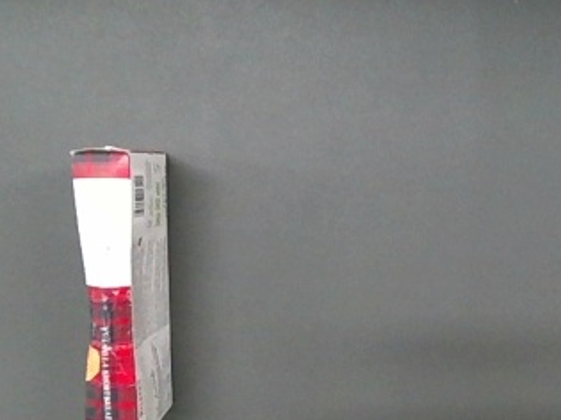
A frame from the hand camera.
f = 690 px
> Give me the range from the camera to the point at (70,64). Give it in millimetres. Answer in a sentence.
From the viewpoint of this photo, the point at (70,64) is 550 millimeters away.
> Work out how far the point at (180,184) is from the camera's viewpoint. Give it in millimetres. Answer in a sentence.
In camera coordinates, the point at (180,184) has a depth of 549 millimeters.
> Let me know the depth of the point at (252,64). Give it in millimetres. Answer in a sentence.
The estimated depth of the point at (252,64) from the camera is 541 millimeters.
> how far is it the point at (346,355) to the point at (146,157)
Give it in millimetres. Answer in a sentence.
The vector from the point at (346,355) to the point at (146,157) has a length of 216 millimeters.
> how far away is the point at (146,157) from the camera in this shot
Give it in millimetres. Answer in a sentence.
The point at (146,157) has a depth from the camera of 498 millimeters.
